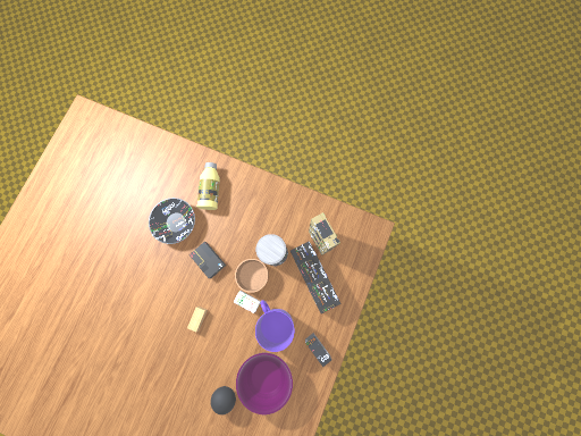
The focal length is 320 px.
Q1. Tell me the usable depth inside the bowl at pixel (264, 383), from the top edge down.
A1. 48 millimeters.

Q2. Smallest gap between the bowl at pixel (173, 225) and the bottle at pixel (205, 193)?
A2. 12 millimeters.

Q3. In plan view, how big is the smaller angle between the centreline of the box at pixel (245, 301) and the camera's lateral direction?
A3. 28 deg.

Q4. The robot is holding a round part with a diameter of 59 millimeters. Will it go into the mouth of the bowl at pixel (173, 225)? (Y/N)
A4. Y.

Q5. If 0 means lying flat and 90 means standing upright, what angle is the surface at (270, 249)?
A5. 0 deg.

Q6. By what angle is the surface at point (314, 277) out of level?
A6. 0 deg.

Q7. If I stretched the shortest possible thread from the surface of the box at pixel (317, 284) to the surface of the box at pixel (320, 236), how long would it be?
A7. 13 millimeters.

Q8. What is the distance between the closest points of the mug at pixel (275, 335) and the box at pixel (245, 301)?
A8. 10 millimeters.

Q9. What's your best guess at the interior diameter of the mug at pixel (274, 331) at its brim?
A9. 85 millimeters.

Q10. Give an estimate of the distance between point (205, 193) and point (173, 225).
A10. 129 millimeters.

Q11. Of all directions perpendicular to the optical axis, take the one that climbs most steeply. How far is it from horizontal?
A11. 10 deg.

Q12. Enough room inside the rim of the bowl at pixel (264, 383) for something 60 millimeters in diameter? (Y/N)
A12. Y.

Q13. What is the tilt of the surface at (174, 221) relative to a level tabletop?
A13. 1 deg.

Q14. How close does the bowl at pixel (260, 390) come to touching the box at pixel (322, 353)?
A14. 61 millimeters.

